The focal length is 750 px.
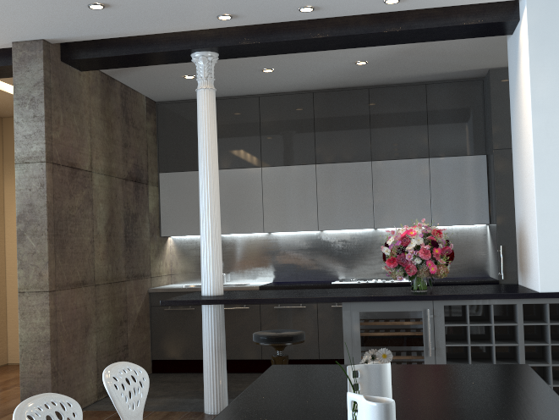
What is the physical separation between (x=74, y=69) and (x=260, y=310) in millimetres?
3057

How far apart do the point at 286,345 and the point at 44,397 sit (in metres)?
2.86

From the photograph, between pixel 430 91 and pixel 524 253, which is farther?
pixel 430 91

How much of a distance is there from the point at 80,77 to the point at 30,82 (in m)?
0.71

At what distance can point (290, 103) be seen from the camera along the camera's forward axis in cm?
823

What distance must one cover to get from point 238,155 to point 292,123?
69cm

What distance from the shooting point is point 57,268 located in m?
5.90

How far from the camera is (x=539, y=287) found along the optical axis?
17.0 feet

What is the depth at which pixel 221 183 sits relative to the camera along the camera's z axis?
832 cm

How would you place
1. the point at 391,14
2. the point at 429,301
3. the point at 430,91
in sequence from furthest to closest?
the point at 430,91
the point at 391,14
the point at 429,301

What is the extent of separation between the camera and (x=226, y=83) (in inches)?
303

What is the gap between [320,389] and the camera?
3004 millimetres

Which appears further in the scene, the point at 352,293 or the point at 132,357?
the point at 132,357

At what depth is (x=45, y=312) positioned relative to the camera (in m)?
5.75

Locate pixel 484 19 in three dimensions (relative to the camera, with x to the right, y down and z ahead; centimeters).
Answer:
(150, -140, 558)

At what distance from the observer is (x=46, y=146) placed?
581cm

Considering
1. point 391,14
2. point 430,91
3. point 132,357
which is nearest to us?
point 391,14

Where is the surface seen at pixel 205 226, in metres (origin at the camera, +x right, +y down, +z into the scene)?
(-0.60, 0.13, 5.99)

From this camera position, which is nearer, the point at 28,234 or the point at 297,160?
the point at 28,234

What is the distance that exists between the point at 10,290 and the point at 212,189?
416cm

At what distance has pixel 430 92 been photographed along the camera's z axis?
26.2ft

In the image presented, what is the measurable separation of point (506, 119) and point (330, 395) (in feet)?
17.2

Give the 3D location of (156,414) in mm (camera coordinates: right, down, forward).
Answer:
(-983, 1637, 5959)
